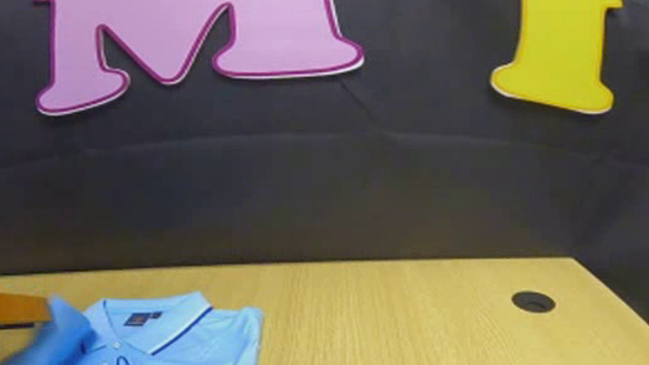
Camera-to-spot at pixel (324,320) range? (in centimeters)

38.8

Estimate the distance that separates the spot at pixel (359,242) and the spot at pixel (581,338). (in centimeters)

34.5

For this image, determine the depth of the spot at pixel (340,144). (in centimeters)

46.2

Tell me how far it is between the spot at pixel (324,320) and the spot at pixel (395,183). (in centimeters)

22.2

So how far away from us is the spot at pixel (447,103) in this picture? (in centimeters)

43.3

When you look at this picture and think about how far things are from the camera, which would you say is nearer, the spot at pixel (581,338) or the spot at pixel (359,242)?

spot at pixel (581,338)

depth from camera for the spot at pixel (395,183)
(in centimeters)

49.2

